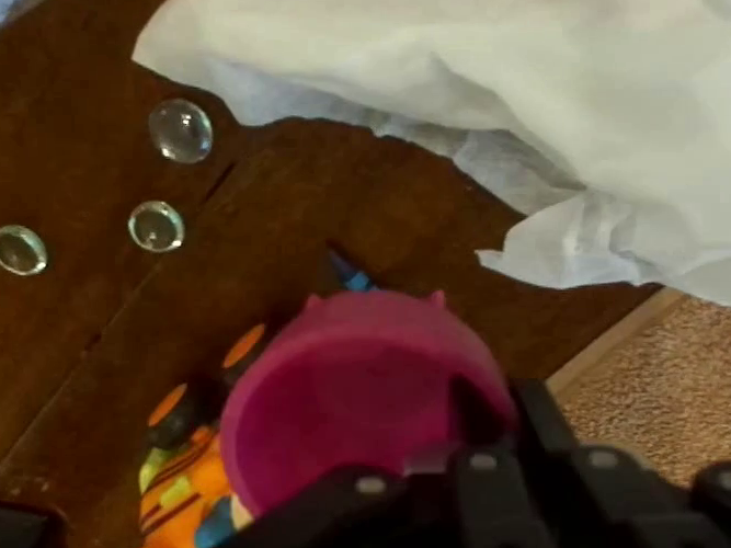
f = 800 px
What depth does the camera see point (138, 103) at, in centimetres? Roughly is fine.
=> about 26 cm
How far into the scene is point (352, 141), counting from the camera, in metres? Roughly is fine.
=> about 0.26 m
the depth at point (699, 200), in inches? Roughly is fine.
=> about 8 in
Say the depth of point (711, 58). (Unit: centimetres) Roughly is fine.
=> about 20 cm
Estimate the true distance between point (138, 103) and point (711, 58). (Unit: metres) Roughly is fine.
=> about 0.17 m
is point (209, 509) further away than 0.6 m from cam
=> no
